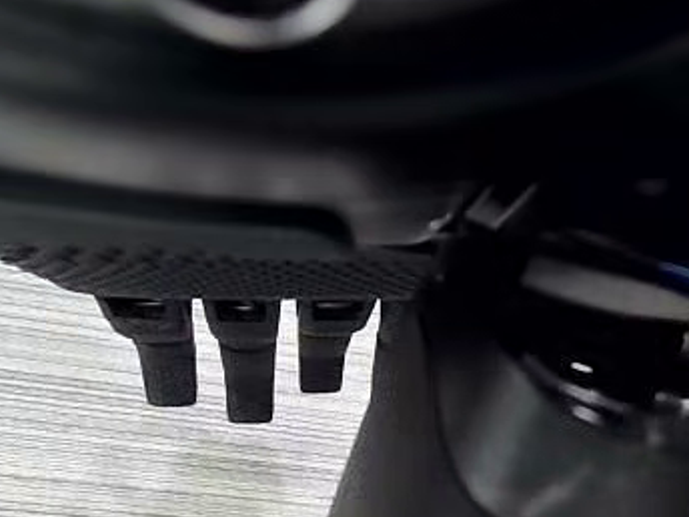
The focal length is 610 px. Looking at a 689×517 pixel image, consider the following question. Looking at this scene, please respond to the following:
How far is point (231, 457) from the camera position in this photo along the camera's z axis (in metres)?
0.61

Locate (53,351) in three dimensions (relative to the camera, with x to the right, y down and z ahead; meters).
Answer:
(-0.311, 0.099, 0.635)

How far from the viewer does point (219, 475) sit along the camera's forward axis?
60.0 centimetres

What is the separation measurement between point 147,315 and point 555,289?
78mm

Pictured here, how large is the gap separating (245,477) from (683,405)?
0.60 meters

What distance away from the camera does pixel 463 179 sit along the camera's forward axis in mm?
64

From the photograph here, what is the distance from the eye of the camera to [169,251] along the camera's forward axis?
0.07 m

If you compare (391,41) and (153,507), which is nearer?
(391,41)

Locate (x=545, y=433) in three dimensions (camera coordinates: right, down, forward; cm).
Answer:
(2.2, 1.9, 6.5)

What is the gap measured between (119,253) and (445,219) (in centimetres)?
3.9

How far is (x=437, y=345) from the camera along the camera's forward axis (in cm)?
7.3

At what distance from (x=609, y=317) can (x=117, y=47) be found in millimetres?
58

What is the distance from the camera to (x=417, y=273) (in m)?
0.08

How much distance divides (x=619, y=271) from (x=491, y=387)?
19mm

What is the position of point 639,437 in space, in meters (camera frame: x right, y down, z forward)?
(0.031, 0.019, 0.063)

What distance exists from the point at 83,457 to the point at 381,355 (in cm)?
59.8

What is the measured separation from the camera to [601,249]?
68 millimetres

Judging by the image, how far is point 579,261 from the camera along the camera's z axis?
0.07 m

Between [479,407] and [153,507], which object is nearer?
[479,407]

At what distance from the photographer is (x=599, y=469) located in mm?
63
